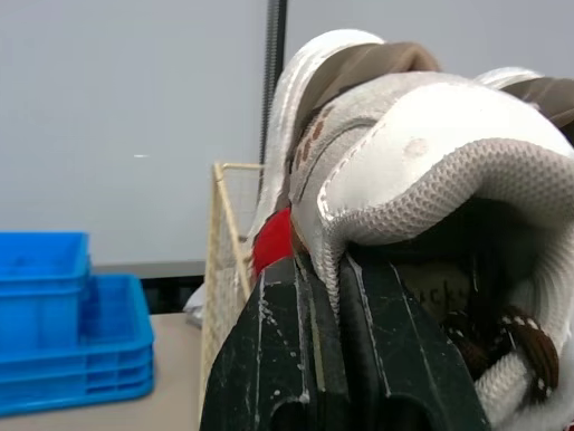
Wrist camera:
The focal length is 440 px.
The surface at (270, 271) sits 7.6 centimeters from the camera.
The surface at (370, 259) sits 7.6 centimeters from the camera.
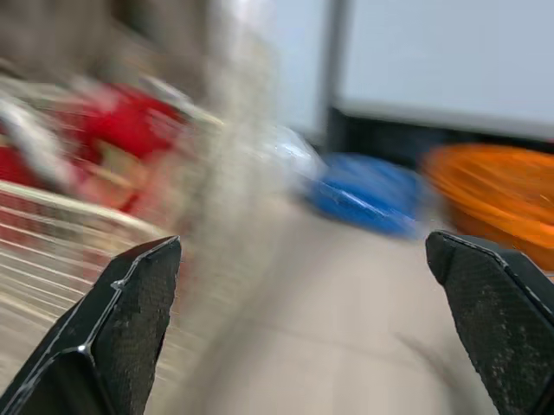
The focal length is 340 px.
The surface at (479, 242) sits 8.1 centimeters from the camera.
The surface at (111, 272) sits 7.1 centimeters from the camera.
